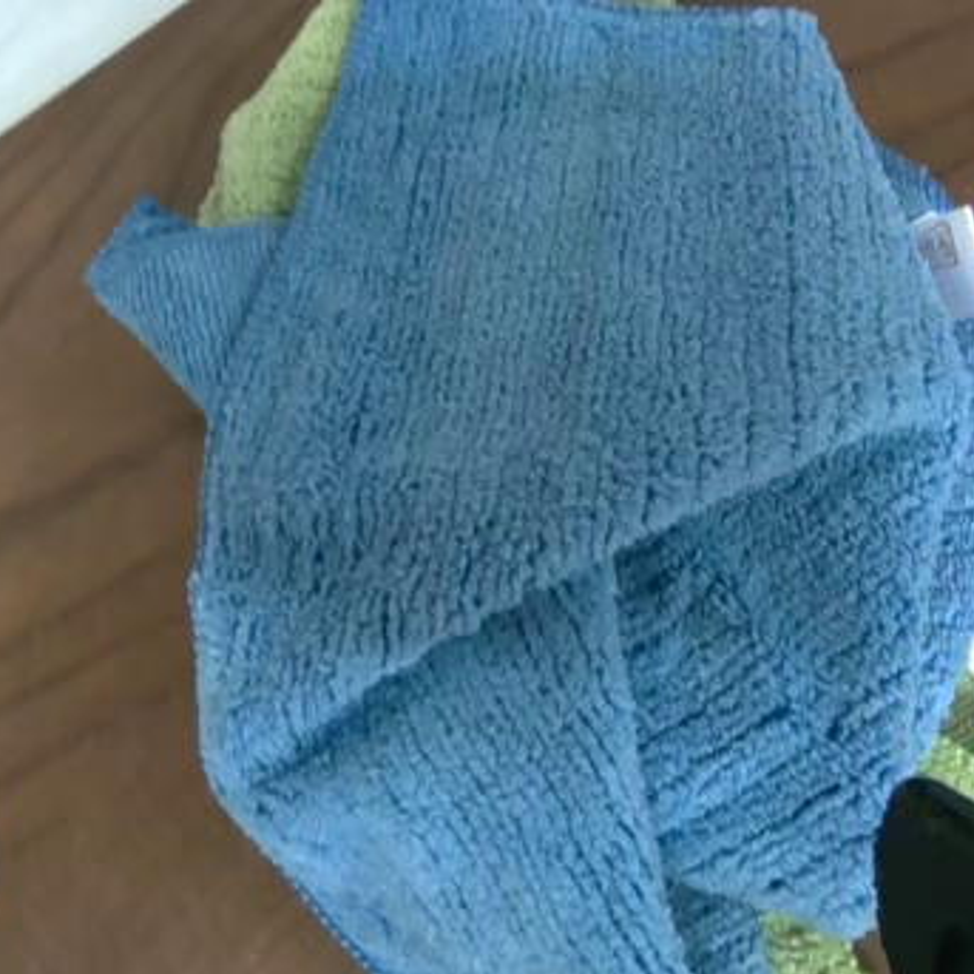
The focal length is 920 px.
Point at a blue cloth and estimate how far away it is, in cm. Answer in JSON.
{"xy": [623, 458], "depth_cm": 14.9}
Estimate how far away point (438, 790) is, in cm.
14.8
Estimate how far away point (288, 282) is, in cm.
18.1
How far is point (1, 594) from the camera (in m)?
0.221
